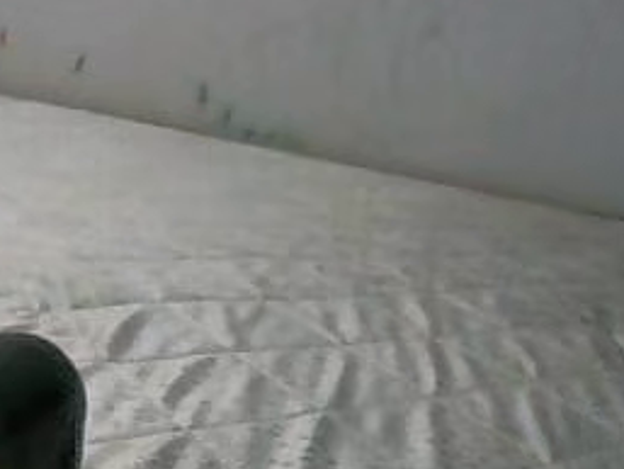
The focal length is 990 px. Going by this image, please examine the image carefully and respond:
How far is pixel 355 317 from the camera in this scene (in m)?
0.79

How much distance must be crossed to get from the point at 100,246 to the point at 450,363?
318mm

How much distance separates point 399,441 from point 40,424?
20.27 inches

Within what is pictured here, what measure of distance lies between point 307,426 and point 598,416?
229mm

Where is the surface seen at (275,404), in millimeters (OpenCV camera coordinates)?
(-23, 106, 605)

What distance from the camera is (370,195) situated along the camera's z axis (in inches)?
49.15

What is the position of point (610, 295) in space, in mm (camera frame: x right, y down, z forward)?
(303, 63, 997)

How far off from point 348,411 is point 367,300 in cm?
23.2

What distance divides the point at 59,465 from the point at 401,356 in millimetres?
638

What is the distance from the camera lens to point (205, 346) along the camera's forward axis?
67.7cm

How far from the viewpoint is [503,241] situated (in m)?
1.14

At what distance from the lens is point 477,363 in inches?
29.07

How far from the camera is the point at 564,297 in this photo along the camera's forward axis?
3.147 ft

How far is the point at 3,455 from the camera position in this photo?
0.08 meters

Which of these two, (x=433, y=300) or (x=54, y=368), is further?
(x=433, y=300)

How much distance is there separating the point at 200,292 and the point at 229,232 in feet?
0.62

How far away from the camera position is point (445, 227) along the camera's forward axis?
1.16 m

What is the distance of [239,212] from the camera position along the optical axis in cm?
104.8

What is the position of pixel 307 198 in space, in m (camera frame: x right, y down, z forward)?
(-0.007, -0.040, 1.173)
